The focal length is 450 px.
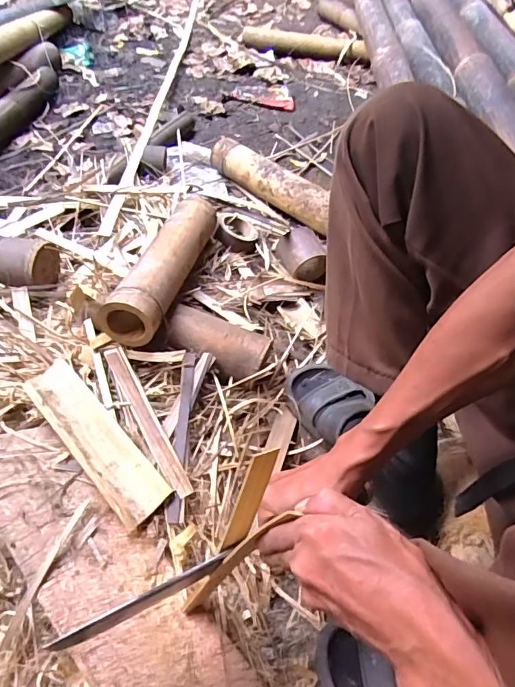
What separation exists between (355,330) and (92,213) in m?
0.606

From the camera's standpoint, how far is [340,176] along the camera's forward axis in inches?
17.17

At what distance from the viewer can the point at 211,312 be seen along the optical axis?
0.739 metres

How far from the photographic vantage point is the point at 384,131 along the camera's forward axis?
0.379 metres

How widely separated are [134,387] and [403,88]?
1.493 feet

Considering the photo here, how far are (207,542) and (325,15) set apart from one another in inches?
81.18

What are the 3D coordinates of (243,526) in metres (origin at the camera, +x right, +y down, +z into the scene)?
(-0.013, 0.156, 0.392)

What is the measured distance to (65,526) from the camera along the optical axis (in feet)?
1.641

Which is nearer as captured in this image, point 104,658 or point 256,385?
point 104,658

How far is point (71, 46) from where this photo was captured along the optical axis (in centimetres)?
131.7

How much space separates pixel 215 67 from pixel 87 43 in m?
0.406

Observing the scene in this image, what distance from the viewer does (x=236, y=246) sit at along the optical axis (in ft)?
2.800

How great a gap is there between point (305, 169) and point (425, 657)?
102.0cm

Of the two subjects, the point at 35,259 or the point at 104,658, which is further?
the point at 35,259

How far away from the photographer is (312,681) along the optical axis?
0.480 meters

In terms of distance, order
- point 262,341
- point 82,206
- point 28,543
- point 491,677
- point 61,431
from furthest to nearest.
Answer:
point 82,206
point 262,341
point 61,431
point 28,543
point 491,677

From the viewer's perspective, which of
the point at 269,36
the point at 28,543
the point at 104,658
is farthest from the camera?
the point at 269,36

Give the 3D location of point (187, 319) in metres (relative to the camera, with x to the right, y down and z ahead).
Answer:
(-0.105, -0.036, 0.668)

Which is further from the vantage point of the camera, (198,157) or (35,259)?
(198,157)

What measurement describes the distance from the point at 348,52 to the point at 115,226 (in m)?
1.123

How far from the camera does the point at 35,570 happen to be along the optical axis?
1.543ft

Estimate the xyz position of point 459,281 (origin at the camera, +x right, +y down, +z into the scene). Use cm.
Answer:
(17.9, -5.6, 40.8)

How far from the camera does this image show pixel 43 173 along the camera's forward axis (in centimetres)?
97.3
